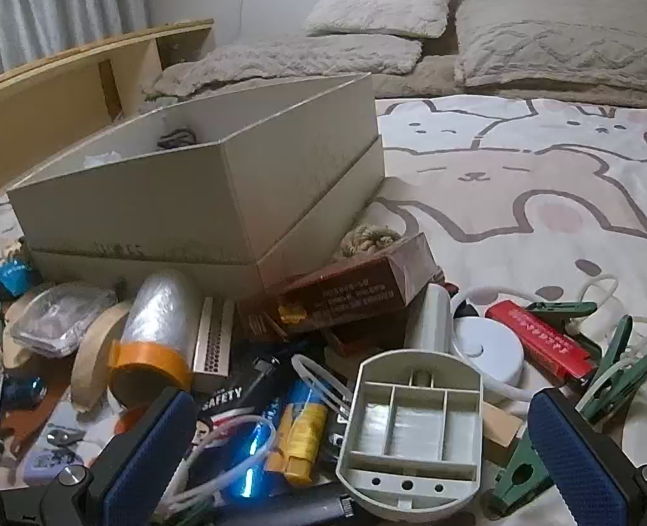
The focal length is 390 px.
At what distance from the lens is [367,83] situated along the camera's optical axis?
1.168ft

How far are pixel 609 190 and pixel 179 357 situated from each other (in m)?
0.400

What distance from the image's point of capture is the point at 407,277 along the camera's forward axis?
16.2 cm

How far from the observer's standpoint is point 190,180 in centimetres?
19.7

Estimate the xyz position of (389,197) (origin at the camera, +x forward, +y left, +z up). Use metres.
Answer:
(0.379, -0.064, 0.064)

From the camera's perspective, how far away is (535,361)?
172mm

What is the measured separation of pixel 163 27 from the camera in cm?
112.0

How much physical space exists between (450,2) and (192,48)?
3.348 feet

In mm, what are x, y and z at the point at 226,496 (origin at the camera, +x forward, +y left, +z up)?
(137, 42, -94)

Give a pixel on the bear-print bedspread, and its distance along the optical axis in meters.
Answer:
(584, 196), 0.315 meters

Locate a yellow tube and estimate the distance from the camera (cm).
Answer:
[300, 435], 15.6 cm

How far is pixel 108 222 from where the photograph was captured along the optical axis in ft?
0.804

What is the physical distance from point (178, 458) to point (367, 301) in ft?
0.319

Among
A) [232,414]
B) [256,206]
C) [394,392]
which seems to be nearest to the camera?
[394,392]

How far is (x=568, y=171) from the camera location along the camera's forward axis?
37.0 cm

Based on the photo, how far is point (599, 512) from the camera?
56 mm

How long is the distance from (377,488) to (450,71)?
2.914 feet

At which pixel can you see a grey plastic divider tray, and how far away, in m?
(412, 445), 0.125 m

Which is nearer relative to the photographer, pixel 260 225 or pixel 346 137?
pixel 260 225

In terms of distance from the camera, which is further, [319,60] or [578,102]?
[319,60]
